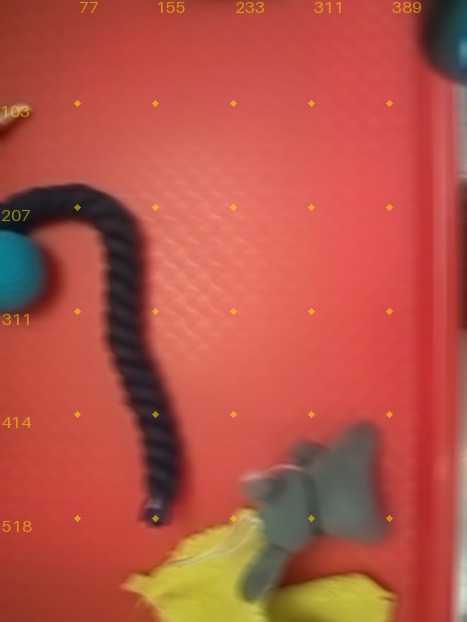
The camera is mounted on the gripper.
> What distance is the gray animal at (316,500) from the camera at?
Maybe 25.7 centimeters.
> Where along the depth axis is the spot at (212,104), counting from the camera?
Its depth is about 30.2 centimeters.
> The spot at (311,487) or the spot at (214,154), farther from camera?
The spot at (214,154) is the more distant one.
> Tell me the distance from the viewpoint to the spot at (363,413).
Its depth is about 28.6 centimeters.
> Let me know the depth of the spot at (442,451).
Looks like 26.7 centimeters.
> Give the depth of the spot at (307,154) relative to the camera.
It's 29.3 centimeters away.
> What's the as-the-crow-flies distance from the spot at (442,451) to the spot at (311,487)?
About 6.3 centimeters, straight-line.
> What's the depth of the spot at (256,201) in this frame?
Depth: 29.7 centimeters.
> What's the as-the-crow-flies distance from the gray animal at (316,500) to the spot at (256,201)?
Around 14.3 centimeters.
